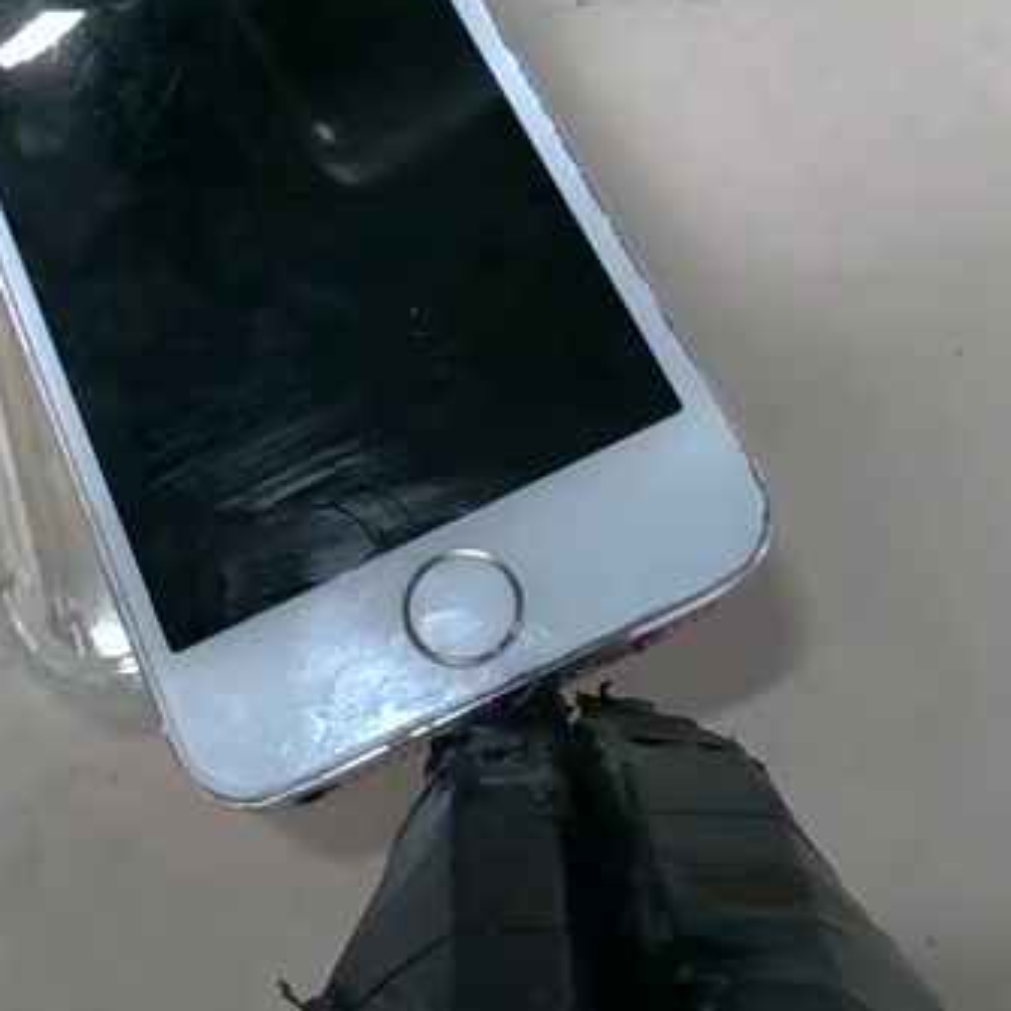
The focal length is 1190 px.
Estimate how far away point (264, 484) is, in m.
0.106
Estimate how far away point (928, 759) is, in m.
0.113
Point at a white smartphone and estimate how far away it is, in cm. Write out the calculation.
Location: (405, 457)
Edge pixels: (40, 379), (575, 165)
Apparent size = √((575 − 40)² + (379 − 165)²) = 576 px
Physical size ≈ 5.5 cm
Depth = focal length × physical size / apparent size = 1190 × 5.5 / 576 = 11.4 cm
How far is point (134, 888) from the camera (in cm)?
11.5
